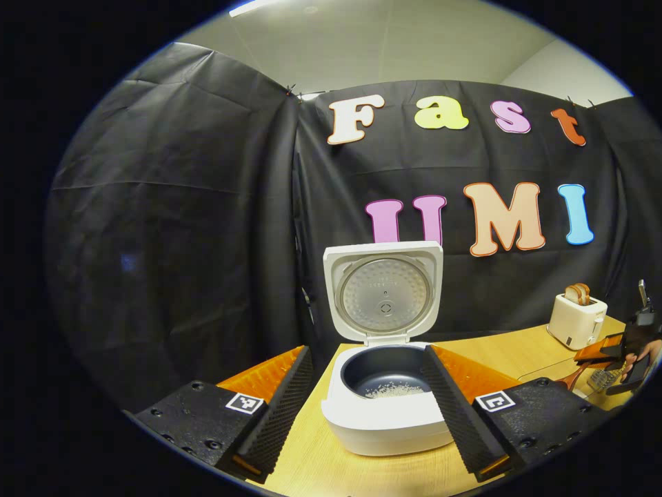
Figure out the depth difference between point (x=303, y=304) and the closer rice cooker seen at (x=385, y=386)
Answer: 46.5 cm
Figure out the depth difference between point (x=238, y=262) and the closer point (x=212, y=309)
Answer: 10.9 cm
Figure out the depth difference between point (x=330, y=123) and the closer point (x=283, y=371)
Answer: 77.2 cm
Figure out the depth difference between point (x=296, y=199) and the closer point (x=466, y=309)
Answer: 17.4 cm
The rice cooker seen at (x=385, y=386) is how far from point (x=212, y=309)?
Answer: 47.3 cm
